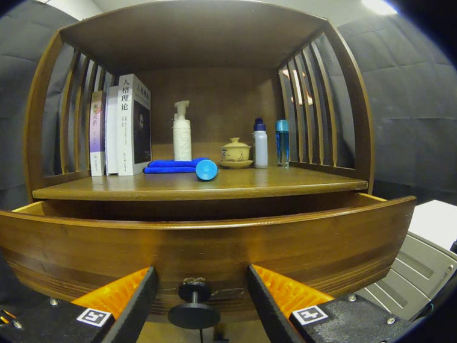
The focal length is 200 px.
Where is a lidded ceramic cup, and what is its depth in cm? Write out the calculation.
Location: (236, 152)
Edges: (220, 153), (250, 153)
Apparent size = 250 − 220 = 30 px
Physical size ≈ 7.3 cm
Depth = focal length × physical size / apparent size = 200 × 7.3 / 30 = 48.7 cm
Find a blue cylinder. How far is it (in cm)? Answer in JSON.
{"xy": [206, 169], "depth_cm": 28.4}
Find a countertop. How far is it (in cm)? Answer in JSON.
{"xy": [291, 185], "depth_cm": 23.5}
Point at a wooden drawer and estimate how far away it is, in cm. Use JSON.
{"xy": [200, 245], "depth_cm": 14.1}
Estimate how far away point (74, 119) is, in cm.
35.0
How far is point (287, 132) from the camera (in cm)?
46.6
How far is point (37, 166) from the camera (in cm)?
24.4
